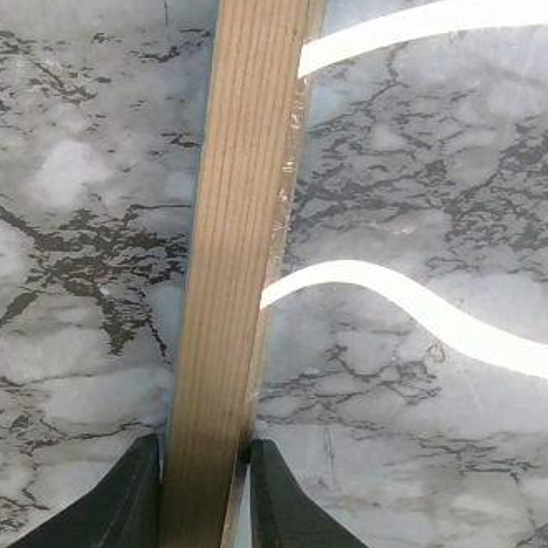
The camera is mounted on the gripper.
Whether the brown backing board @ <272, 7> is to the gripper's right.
Yes.
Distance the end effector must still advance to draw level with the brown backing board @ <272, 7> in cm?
3.2 cm.
